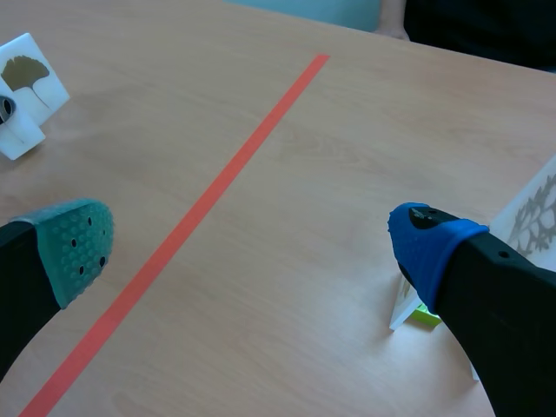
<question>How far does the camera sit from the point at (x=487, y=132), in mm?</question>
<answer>It's about 441 mm away.</answer>
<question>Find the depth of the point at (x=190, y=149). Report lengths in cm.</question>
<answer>Roughly 43 cm.</answer>
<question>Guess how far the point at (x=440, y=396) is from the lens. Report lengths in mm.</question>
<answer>Close to 273 mm.</answer>
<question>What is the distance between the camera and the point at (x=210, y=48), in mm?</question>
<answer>569 mm or so.</answer>
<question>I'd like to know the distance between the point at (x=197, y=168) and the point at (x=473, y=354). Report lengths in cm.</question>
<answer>It's about 38 cm.</answer>
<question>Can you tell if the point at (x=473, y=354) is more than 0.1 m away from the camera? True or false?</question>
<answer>false</answer>
